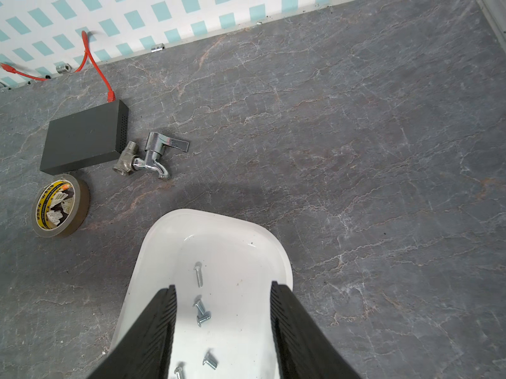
Would the gripper have to move left or right to meet the chrome faucet at (150, 158)?
left
Do I correct left or right to get aligned with the flat black box at (85, 141)?
left
Depth estimate for the chrome faucet at (150, 158), please. I need it in centimeters. Leave out the unit.
33.2
With 74 centimeters more along my pointing direction, would I still be short of the flat black box at (85, 141)?
No.
